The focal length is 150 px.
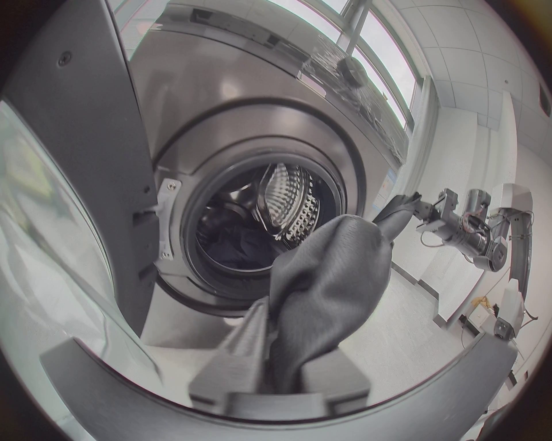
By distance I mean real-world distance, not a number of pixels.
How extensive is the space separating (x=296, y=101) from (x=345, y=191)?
0.648 feet

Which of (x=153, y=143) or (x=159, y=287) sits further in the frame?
(x=159, y=287)

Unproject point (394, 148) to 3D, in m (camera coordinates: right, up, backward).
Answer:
(0.273, 0.164, -0.268)

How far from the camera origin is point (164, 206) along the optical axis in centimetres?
17.0

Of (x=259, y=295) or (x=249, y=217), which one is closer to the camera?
(x=259, y=295)

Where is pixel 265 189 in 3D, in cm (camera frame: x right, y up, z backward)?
(-3.6, 10.7, -51.7)

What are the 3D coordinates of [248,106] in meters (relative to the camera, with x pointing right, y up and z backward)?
(-0.034, 0.139, -0.155)

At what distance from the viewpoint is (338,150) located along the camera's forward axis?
236 millimetres

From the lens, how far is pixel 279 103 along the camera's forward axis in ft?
0.541

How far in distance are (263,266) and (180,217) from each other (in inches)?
12.25

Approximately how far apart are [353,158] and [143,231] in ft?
1.106

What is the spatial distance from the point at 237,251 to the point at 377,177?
16.17 inches

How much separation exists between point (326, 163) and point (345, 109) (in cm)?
9.7

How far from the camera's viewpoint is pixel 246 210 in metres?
0.528

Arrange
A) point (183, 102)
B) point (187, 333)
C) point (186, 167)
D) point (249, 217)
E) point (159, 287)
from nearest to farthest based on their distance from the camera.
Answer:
point (183, 102)
point (186, 167)
point (159, 287)
point (187, 333)
point (249, 217)

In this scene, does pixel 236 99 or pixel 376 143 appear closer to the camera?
pixel 236 99

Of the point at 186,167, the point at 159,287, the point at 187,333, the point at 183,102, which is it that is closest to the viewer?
the point at 183,102

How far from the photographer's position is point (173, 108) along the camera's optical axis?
12.3cm

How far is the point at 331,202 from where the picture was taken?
295mm

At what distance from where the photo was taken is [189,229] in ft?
0.646

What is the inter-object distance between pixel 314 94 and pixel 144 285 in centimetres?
33.4

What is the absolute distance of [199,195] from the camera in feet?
0.599

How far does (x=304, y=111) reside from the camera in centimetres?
18.2
